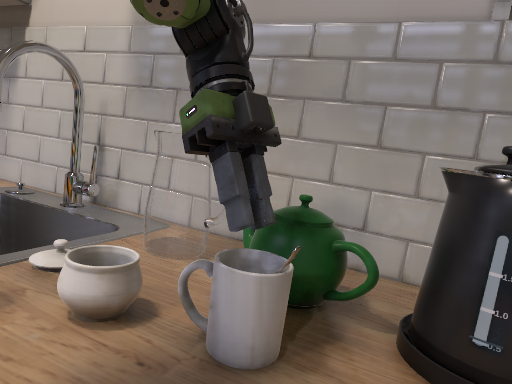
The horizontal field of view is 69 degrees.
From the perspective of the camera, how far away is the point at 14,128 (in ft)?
3.598

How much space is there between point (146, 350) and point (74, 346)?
6.6 centimetres

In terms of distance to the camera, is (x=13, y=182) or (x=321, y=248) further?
(x=13, y=182)

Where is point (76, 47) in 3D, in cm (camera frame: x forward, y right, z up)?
(97.0, -46.7, 37.6)

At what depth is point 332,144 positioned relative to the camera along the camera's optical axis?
2.312ft

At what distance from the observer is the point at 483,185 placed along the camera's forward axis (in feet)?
1.185

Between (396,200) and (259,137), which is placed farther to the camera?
(396,200)

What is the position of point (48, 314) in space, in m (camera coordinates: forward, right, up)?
(0.403, -0.224, -0.132)

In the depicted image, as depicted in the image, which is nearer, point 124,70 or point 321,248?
point 321,248

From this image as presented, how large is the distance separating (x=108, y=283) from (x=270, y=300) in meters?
0.171

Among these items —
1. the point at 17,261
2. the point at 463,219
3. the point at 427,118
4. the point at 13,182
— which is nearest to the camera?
the point at 463,219

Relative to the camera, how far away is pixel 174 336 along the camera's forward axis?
1.288 ft

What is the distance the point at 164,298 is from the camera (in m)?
0.479

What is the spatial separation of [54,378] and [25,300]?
15.9 cm

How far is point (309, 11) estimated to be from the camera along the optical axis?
71.2 cm

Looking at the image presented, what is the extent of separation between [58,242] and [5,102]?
812mm

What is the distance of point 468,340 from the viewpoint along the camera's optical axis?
13.81 inches

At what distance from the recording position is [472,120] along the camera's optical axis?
604 mm

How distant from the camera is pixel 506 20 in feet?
1.898

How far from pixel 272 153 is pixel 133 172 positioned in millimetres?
370

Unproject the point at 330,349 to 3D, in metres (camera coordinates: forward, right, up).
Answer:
(0.408, 0.081, -0.172)

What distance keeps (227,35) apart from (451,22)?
426mm

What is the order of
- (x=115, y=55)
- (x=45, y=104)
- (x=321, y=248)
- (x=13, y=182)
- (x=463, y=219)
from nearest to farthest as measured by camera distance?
(x=463, y=219) → (x=321, y=248) → (x=115, y=55) → (x=45, y=104) → (x=13, y=182)
